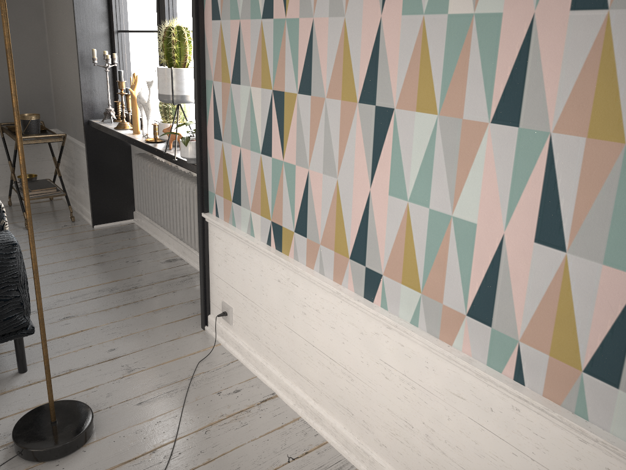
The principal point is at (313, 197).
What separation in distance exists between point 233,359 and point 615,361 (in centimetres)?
167

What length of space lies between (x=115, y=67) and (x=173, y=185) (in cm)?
113

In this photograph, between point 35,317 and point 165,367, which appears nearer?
point 165,367

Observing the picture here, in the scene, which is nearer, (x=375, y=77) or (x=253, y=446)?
(x=375, y=77)

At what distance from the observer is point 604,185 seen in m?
1.06

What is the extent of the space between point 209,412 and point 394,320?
915 millimetres

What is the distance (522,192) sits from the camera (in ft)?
3.96

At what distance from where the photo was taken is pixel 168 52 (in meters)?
2.52

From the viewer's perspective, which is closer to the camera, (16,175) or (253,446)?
(253,446)

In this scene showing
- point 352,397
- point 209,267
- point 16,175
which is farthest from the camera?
point 16,175

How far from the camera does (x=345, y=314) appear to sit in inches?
69.8

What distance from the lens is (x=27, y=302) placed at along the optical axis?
7.31ft

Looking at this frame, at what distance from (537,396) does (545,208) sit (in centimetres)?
44

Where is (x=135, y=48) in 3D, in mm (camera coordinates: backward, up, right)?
(-3884, 1076, -1275)

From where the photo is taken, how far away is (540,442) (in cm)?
126

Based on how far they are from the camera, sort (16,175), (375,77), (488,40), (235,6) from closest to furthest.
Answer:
1. (488,40)
2. (375,77)
3. (235,6)
4. (16,175)

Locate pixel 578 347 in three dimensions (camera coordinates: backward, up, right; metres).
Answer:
(-1.16, -0.32, 0.57)

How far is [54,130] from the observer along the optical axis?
4518 millimetres

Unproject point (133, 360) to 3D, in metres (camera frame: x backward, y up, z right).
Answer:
(-2.37, -0.71, -0.79)

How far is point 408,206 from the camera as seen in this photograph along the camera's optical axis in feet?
4.88

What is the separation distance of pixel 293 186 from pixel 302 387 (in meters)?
0.77

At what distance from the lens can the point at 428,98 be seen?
138 cm

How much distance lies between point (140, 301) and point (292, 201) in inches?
55.0
